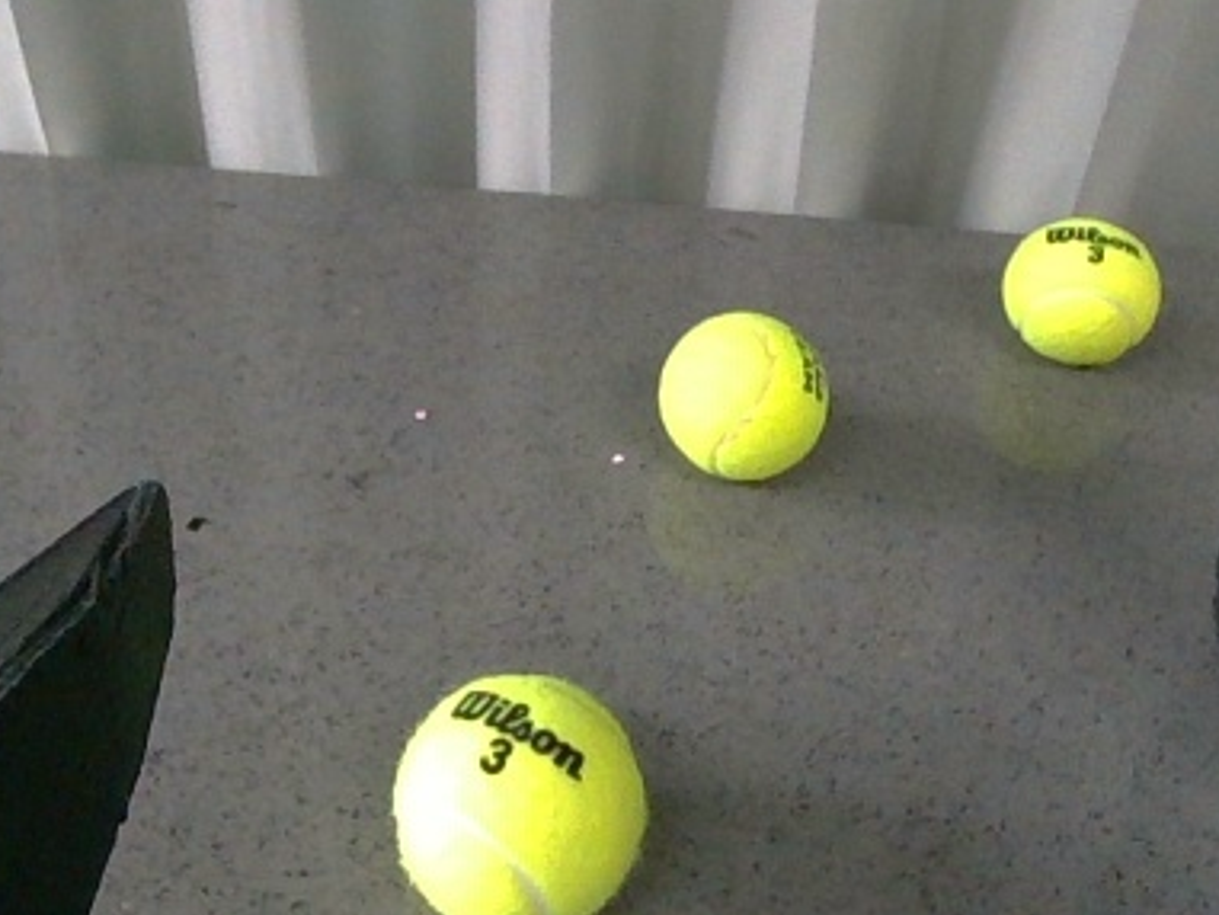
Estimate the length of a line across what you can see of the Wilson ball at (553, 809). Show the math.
Physical span ≈ 6.8 cm
Opposite edges: (391, 809), (647, 809)
Span in pixels = 647 − 391 = 256 px
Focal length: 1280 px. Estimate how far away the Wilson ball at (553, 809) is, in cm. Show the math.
Depth = focal length × physical span / span in pixels = 1280 × 6.8 / 256 = 34.0 cm
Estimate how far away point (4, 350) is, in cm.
56.9
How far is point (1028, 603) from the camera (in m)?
0.464
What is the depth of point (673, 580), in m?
0.466
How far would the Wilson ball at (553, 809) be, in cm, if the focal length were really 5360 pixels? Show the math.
Depth = focal length × physical span / span in pixels = 5360 × 6.8 / 256 = 142.4 cm
